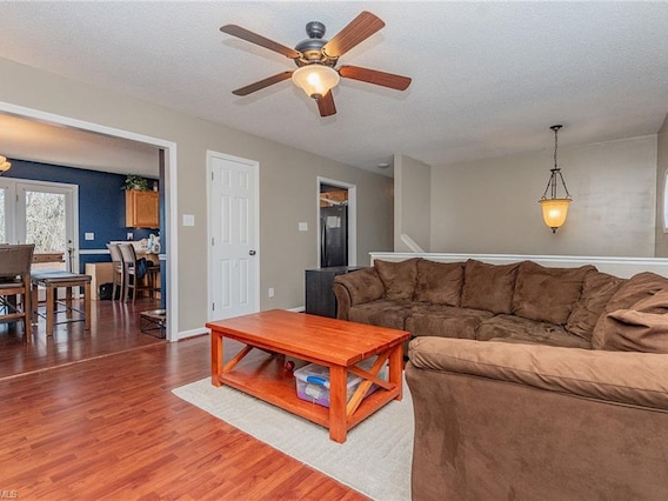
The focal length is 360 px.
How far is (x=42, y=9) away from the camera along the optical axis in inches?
86.3

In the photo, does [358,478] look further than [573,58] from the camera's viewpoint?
No

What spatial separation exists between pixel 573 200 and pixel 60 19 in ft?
19.0

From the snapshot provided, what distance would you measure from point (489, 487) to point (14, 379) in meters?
3.30

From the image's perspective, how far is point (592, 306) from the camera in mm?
2485

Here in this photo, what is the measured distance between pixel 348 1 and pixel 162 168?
300cm

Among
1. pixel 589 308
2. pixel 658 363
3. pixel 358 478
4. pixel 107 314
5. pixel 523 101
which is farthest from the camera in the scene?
pixel 107 314

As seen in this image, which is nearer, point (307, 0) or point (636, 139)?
point (307, 0)

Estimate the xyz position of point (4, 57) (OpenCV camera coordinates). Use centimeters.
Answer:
(-247, -145, 276)

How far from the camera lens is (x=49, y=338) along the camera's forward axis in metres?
3.83

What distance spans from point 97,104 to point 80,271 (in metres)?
4.73

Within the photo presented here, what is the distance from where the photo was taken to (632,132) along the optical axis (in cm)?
427

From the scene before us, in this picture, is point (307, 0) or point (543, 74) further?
point (543, 74)

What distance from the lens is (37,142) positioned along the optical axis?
5.12 metres

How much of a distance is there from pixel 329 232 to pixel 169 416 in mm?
4587

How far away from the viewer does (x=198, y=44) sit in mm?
2503

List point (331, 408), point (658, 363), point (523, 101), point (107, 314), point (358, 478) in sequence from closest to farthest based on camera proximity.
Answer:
point (658, 363) → point (358, 478) → point (331, 408) → point (523, 101) → point (107, 314)

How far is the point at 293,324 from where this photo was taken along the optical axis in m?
2.62

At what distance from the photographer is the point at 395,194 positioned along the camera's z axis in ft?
17.9

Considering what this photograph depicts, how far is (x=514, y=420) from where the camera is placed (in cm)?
99

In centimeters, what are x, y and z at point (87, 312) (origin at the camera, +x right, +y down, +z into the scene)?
(-292, 73, 434)

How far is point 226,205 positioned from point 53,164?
14.0ft

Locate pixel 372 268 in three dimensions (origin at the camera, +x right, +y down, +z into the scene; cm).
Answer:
(44, 21, 411)
